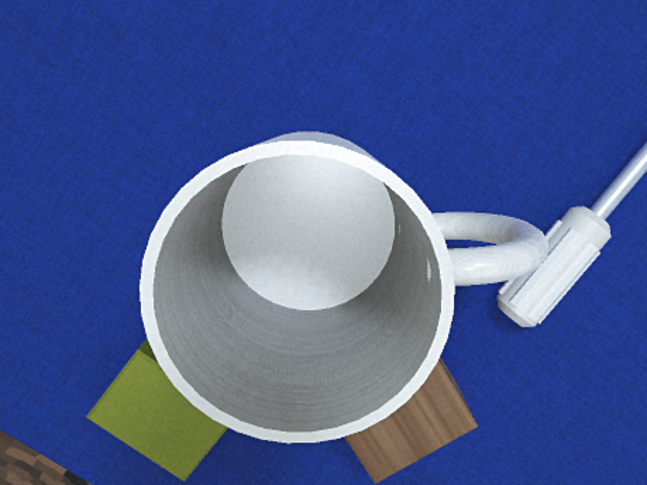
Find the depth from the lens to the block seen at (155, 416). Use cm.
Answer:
25.2 centimeters
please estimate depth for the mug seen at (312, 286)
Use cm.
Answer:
25.7 centimeters
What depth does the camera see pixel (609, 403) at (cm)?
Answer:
27.1 centimeters
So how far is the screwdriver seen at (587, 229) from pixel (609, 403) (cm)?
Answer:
8.7 centimeters
